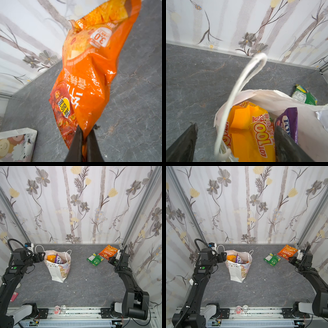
Expressed in the hand's own frame, the displacement to the yellow-orange packet at 244,131 is 18 mm to the right, 99 mm down and 67 mm forward.
Seen from the wrist camera, the purple packet at 289,120 is offset from the fingertips by 95 mm to the right.
